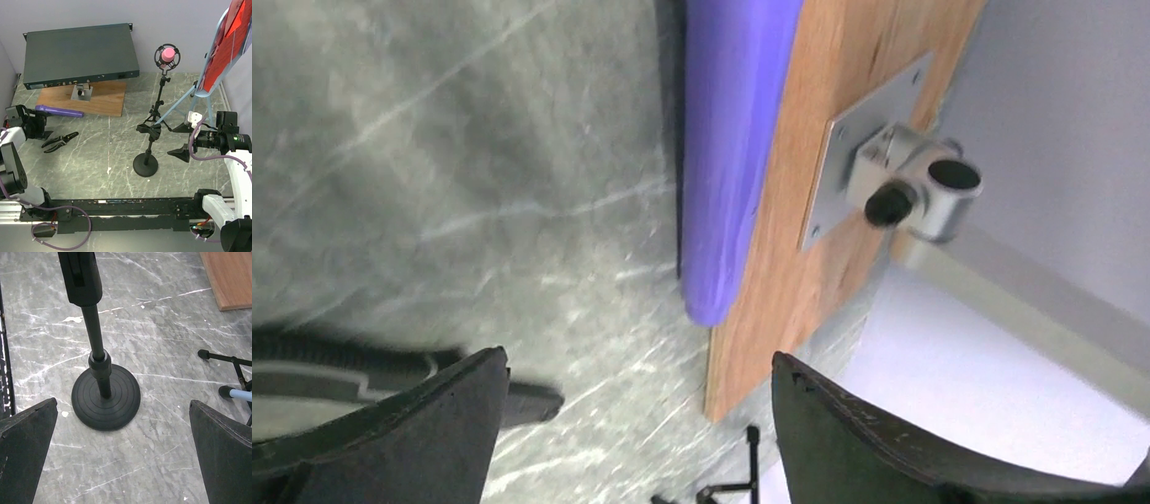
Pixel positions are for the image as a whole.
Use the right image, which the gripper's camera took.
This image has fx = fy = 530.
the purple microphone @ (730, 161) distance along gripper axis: 8.3 centimeters
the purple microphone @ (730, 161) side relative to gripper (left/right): right
